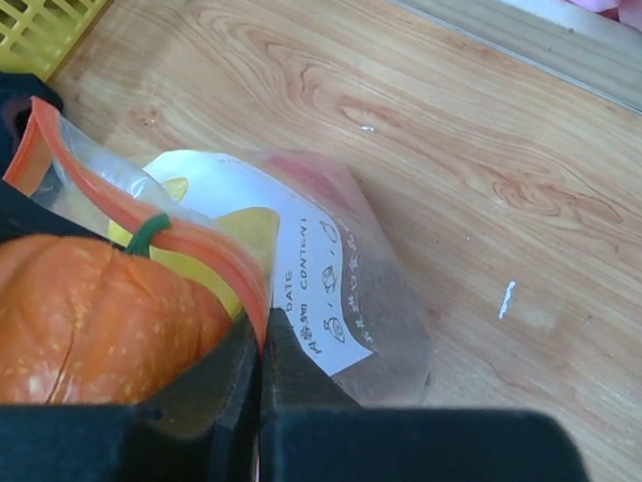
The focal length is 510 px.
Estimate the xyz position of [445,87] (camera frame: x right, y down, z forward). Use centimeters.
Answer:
(9.0, -11.2, 38.2)

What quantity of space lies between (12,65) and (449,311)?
389mm

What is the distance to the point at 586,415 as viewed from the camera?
32.6 centimetres

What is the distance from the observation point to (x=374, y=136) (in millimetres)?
385

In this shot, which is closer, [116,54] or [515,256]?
[515,256]

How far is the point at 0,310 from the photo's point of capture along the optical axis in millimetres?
112

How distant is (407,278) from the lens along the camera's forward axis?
14.20 inches

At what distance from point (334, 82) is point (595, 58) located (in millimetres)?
174

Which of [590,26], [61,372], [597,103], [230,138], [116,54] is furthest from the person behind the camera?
[116,54]

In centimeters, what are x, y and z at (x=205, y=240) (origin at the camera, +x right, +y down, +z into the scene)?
(-3.1, 0.0, 13.8)

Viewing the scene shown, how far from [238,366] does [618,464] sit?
31.7 centimetres

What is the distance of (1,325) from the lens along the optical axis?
11.0 cm

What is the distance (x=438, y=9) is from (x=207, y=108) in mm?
190

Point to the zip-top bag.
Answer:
[390, 308]

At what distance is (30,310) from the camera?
0.364 feet

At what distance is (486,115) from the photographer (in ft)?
1.224

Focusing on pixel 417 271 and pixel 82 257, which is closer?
pixel 82 257

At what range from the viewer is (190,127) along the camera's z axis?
0.413 m
